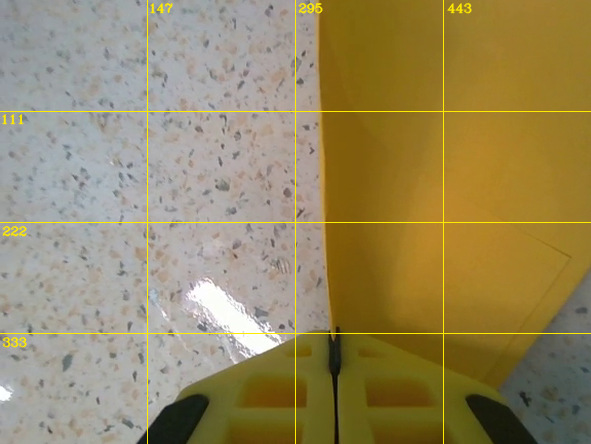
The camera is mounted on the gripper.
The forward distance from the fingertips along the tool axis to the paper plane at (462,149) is 22 millimeters.
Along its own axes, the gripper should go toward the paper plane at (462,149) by 30 millimeters right and 42 millimeters up.
